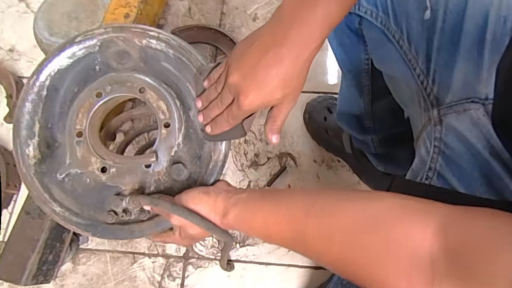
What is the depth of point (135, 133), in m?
0.345
